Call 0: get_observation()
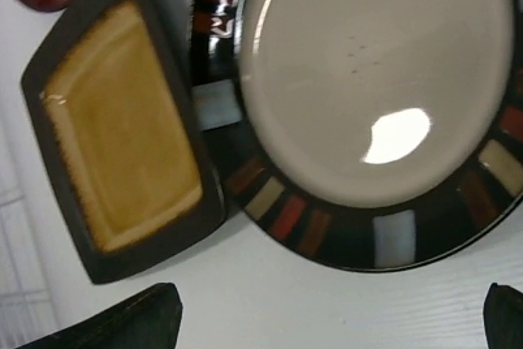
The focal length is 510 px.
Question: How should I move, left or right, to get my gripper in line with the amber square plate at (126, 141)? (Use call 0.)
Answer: left

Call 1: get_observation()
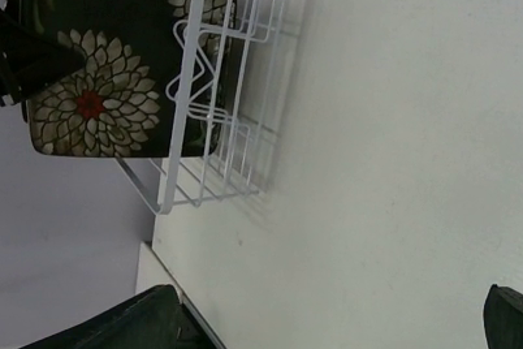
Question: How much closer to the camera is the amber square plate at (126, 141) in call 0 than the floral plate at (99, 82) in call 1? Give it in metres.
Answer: 0.10

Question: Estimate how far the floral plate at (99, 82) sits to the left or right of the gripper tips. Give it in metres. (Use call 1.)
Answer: left by 0.22

